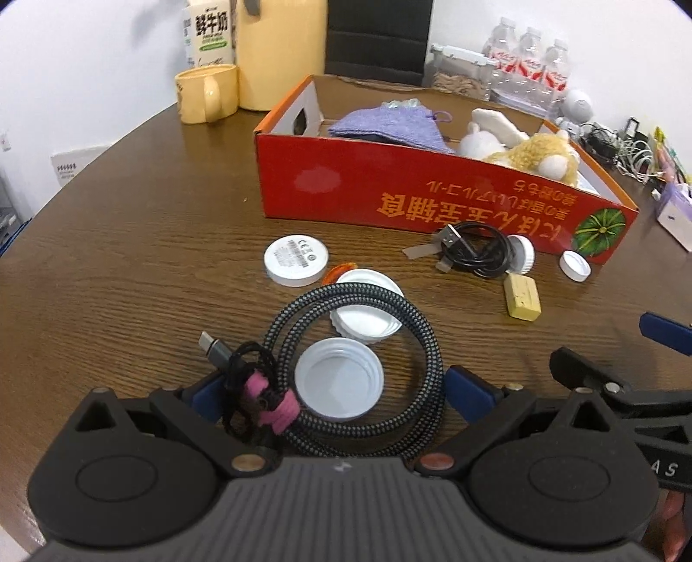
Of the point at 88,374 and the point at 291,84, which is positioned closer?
the point at 88,374

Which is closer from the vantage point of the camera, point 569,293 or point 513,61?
point 569,293

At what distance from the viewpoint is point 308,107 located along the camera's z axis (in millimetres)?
316

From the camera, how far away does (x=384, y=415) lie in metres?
0.146

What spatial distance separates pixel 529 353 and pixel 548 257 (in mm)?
111

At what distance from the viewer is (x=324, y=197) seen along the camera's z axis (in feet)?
0.731

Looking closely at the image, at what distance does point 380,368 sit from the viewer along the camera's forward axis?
0.147m

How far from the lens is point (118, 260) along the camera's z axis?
0.669ft

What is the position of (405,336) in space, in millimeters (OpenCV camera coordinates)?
(34, 27, 179)

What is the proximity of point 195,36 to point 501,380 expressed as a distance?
2.067ft

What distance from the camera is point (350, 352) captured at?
0.153 metres

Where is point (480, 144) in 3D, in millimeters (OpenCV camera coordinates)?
(124, -132, 255)

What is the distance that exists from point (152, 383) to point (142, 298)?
2.55 inches

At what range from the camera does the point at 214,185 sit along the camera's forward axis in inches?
10.85

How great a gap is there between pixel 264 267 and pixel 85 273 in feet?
0.496

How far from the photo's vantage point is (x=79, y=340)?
156 millimetres

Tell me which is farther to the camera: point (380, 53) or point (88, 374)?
point (380, 53)

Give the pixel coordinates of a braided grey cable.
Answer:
(433,360)

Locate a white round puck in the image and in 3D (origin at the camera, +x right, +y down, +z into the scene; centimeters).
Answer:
[296, 259], at (-3.0, -1.9, 20.0)
